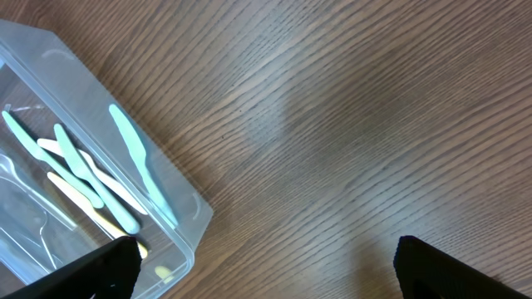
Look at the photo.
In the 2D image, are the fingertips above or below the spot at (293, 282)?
above
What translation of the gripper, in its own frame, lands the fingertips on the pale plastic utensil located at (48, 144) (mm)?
left by 286 mm, down by 71 mm, forward by 249 mm
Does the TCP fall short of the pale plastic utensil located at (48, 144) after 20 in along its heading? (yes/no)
no
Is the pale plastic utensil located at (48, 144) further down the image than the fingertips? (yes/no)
no
